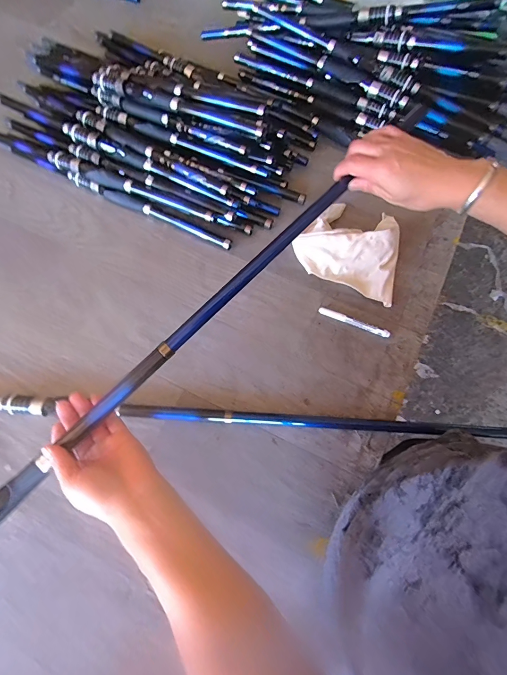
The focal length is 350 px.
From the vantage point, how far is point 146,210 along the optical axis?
65.4 centimetres

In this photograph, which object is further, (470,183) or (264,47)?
(264,47)

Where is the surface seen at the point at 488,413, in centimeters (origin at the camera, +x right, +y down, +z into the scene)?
(87.4, 28.3, 128.6)

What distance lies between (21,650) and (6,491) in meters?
0.258

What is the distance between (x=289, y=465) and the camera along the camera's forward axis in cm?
52.2

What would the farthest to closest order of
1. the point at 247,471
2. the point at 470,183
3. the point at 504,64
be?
1. the point at 504,64
2. the point at 247,471
3. the point at 470,183

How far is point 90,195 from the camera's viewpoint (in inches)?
26.99

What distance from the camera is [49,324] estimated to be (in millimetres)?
607

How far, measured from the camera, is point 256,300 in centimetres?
60.8

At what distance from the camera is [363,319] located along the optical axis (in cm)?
58.8

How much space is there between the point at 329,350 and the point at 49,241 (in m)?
0.540

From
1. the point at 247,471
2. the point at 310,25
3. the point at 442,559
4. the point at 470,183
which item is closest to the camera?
the point at 442,559

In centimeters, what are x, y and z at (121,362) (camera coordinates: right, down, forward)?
(-21.3, 4.0, 58.1)

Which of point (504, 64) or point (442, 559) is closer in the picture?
point (442, 559)

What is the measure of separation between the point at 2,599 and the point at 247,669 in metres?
0.398

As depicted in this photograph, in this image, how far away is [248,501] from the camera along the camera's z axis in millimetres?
516

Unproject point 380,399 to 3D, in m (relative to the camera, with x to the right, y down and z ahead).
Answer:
(0.200, 0.097, 0.549)

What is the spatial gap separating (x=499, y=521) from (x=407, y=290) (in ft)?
1.499

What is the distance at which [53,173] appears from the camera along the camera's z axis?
697 millimetres

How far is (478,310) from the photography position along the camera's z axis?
1400 millimetres

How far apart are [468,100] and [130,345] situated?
0.737 metres

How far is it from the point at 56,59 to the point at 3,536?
33.64 inches
